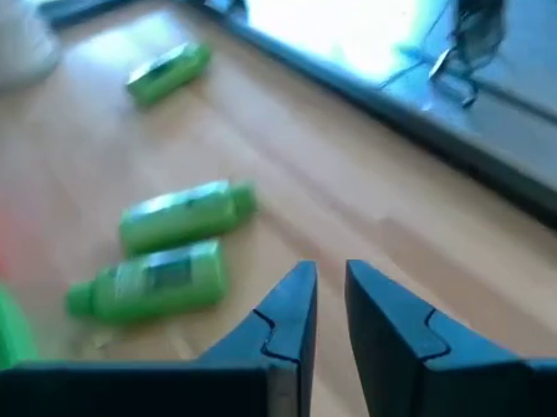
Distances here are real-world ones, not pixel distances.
**Question:** Tell me the distance between pixel (x=332, y=356) and pixel (x=551, y=161).
**Answer:** 1521 mm

**Question:** How much farther off is pixel (x=551, y=161) than pixel (x=403, y=367)?
**Answer:** 1326 mm

**Question:** how far between pixel (x=403, y=367) and pixel (x=449, y=116)
**Answer:** 1739 mm

**Question:** How far would I have to move to get from pixel (x=441, y=230) to pixel (x=515, y=206) in a straight line?
**Answer:** 58 mm

